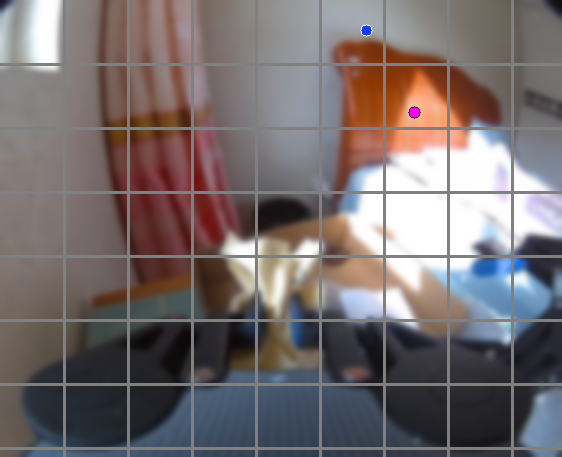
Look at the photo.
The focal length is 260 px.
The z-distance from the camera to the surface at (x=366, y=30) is 960 mm.
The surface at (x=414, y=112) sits 1107 mm from the camera.
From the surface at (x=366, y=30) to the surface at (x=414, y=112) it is 495 mm.
